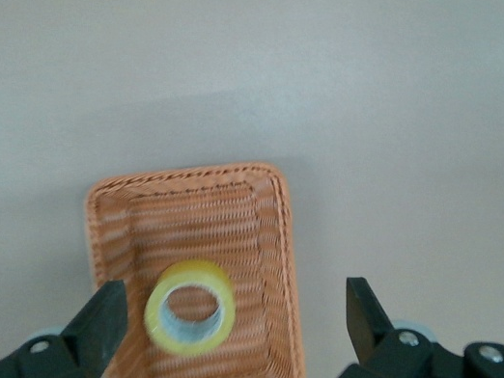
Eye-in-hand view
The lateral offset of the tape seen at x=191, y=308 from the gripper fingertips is 8 cm to the left.
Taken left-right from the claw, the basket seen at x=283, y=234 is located 4 cm to the right.
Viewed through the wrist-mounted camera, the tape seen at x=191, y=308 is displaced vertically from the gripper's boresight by 19 cm down.
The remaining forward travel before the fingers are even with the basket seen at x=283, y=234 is 28 cm.
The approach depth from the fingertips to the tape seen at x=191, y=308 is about 32 cm.
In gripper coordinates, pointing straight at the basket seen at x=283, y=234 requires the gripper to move down.
